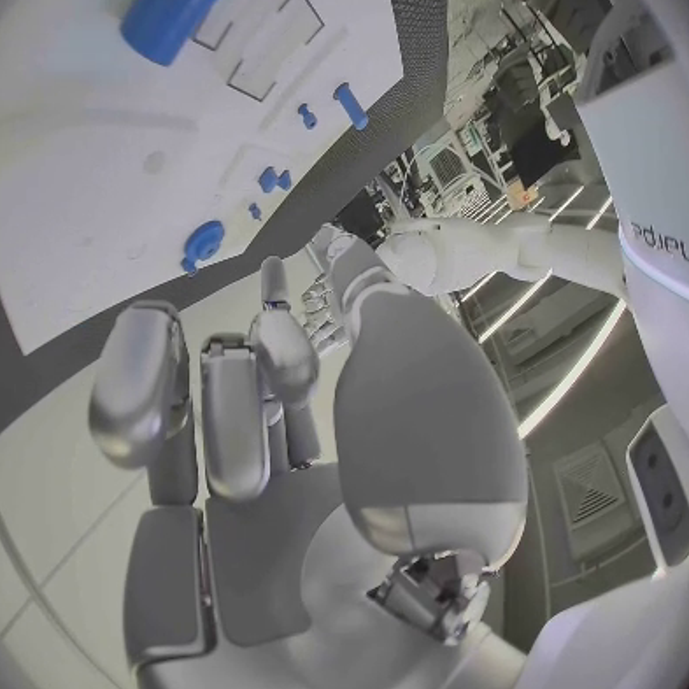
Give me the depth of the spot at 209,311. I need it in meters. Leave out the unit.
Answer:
0.946
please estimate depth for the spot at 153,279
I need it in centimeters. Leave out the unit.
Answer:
25.8
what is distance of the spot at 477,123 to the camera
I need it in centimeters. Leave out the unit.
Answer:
204.6
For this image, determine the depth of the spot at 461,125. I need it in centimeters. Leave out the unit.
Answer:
213.2
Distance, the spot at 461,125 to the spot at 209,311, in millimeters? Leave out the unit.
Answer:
3044
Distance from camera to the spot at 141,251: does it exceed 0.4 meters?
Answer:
No
